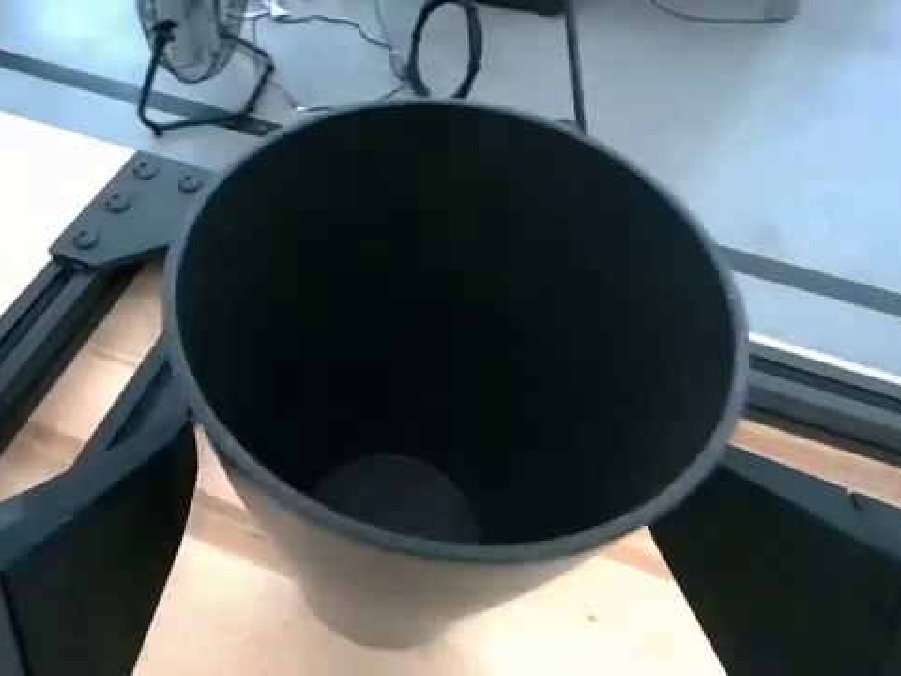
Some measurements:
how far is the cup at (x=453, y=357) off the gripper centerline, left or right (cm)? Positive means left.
-1.1

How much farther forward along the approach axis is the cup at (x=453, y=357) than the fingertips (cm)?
4.1

